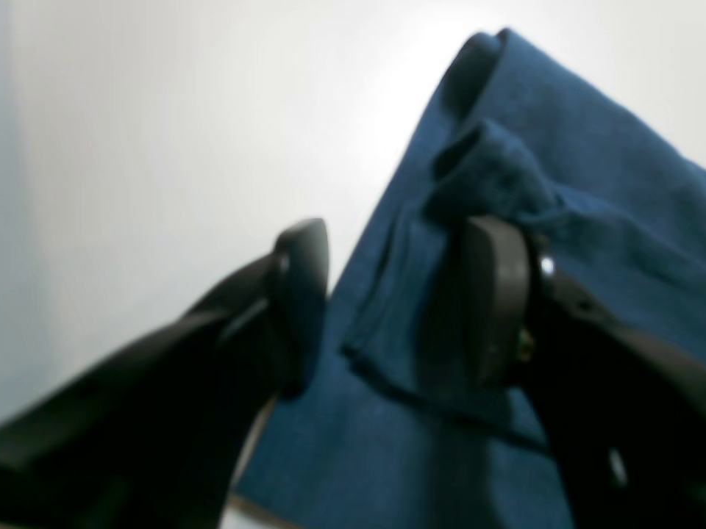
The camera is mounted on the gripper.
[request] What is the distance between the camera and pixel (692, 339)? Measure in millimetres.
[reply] The camera is 118 mm from pixel (692, 339).
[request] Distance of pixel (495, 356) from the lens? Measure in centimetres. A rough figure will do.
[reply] That's 9 cm.
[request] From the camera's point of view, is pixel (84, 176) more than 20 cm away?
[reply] No
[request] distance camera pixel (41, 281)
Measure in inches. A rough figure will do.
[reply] 5 in.
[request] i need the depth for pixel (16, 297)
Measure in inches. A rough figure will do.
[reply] I'd estimate 5 in.
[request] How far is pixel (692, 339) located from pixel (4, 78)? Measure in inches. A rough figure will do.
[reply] I get 9 in.
